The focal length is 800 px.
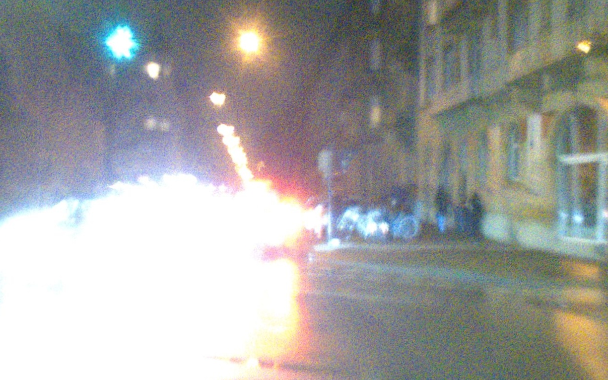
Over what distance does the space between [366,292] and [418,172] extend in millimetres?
28295

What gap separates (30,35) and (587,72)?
49654 millimetres

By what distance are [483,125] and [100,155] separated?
156 ft

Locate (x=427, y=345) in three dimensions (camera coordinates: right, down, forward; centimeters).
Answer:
(125, 151, 816)

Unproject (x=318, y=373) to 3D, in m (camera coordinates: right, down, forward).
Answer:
(0.13, 1.48, 6.78)

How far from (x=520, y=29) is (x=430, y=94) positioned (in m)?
13.2

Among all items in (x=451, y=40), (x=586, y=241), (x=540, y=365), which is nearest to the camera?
(x=540, y=365)

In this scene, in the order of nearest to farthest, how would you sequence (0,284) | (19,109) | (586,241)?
(0,284) < (586,241) < (19,109)

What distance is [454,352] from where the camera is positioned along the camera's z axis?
7.84 meters

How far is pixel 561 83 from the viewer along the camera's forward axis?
20.7 m

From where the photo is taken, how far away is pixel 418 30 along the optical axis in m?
41.0

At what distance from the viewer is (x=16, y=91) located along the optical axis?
195ft

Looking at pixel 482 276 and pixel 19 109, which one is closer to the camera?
pixel 482 276

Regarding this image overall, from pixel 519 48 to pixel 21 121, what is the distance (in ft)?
142

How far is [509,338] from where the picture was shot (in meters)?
9.00

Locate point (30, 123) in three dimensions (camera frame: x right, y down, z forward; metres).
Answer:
(-20.69, -4.79, 60.21)

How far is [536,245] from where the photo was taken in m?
23.2

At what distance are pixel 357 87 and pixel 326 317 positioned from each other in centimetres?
5138

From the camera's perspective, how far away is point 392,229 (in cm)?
2925

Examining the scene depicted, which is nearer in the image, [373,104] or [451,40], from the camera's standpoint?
[451,40]

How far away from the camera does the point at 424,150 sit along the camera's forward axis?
131 ft

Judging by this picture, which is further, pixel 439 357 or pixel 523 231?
pixel 523 231

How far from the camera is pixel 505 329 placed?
9374 mm
